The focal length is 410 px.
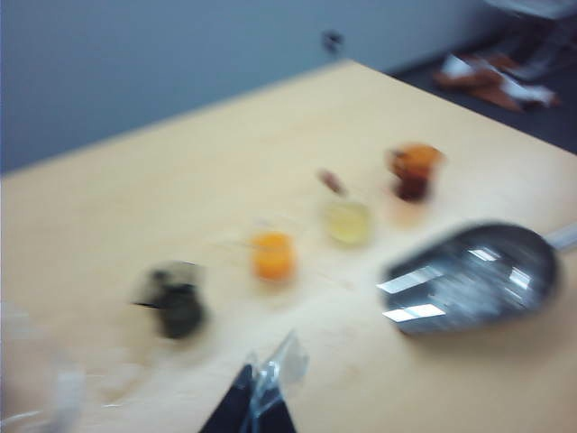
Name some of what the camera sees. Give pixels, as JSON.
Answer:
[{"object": "dark beaker", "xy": [176, 302]}]

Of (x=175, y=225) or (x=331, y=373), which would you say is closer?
(x=331, y=373)

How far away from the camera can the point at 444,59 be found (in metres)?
2.678

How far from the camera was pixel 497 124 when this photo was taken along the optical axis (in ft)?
2.302

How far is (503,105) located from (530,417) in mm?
2172

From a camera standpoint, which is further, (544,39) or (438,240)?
(544,39)

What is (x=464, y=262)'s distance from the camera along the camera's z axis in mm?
434

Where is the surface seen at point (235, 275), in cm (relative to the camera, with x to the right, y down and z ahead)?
(-7.2, 6.9, 48.6)

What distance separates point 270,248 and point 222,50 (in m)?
1.594

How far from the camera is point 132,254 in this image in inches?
20.71

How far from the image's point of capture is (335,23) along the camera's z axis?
6.918 ft

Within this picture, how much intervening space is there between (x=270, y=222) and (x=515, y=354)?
0.318 metres

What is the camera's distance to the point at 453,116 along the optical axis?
0.732m

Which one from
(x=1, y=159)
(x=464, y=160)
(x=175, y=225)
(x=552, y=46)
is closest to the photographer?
(x=175, y=225)

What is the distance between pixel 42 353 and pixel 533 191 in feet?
2.054

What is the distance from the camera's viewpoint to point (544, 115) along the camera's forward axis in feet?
6.770

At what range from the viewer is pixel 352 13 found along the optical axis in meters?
2.136

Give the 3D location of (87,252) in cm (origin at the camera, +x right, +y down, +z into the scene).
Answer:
(-27.2, 4.5, 53.7)
